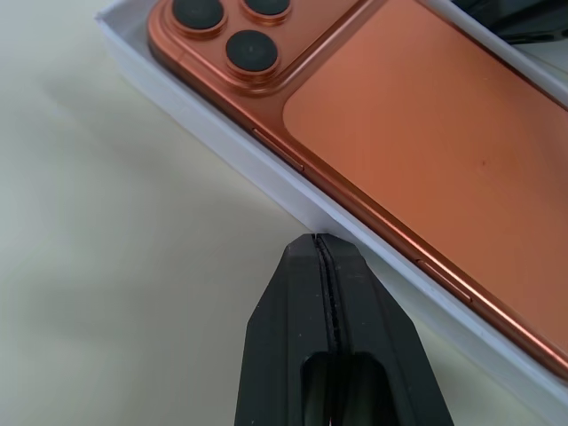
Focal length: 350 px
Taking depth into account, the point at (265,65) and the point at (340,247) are 4.9cm apart.
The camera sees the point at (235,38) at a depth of 8.9cm.
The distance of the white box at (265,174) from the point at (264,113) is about 1.6cm.
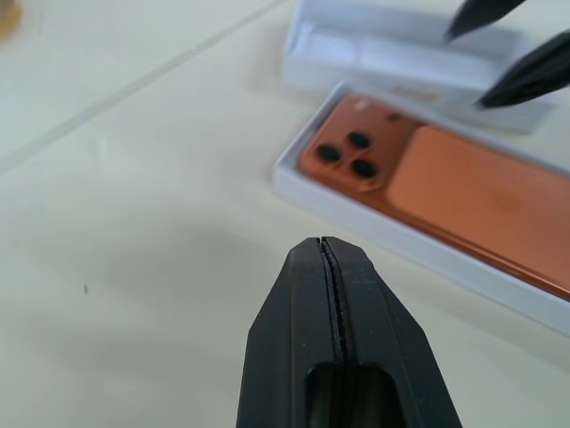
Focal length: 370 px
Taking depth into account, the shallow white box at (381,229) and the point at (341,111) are 7.7cm apart.
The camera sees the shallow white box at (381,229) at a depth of 18.4cm.
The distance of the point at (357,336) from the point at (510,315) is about 14.4cm.
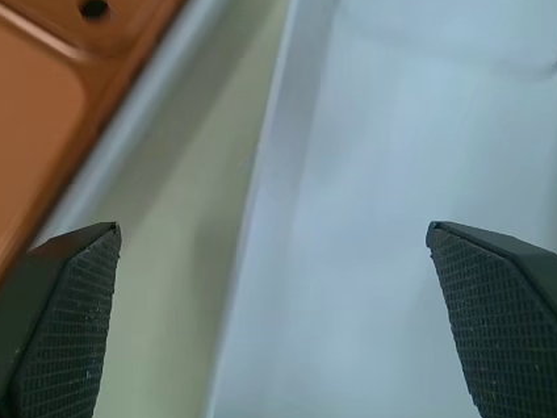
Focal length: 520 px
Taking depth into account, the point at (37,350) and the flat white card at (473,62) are 15.2cm apart.
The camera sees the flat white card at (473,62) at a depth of 16.6cm.
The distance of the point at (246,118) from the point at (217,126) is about 0.9cm.
